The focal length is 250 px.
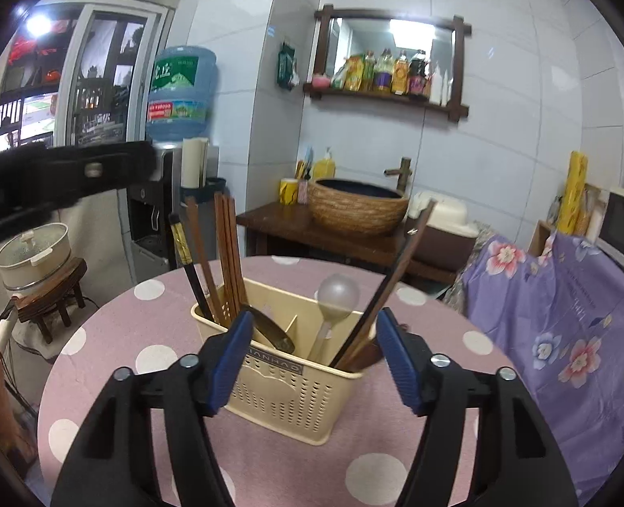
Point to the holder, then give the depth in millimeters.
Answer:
(282, 375), 172 millimeters

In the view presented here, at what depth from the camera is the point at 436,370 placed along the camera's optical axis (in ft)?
0.23

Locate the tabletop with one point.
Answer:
(125, 351)

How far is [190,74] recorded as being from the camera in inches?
25.00

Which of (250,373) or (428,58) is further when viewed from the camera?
(428,58)

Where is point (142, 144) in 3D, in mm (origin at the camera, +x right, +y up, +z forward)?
(-70, 45, 77)

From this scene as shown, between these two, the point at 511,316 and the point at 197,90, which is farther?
the point at 197,90

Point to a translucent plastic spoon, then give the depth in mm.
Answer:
(336, 301), 209 mm

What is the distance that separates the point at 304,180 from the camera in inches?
43.32

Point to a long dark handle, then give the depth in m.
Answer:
(390,283), 0.192 m

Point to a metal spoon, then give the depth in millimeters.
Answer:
(272,329), 180 millimeters

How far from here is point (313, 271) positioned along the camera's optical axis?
0.58m

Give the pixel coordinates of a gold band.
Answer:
(185, 259)

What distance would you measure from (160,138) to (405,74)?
1024 millimetres

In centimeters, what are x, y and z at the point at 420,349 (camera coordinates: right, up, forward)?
(4.1, -3.7, 8.2)

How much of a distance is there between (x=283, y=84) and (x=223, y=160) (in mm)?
401

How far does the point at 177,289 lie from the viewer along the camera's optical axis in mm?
443

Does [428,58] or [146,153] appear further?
[428,58]

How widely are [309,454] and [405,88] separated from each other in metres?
1.17

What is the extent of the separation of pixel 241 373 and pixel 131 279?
114.7 centimetres

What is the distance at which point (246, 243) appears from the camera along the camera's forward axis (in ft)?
3.33

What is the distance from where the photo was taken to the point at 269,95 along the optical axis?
833mm

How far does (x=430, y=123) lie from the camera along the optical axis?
90.1cm
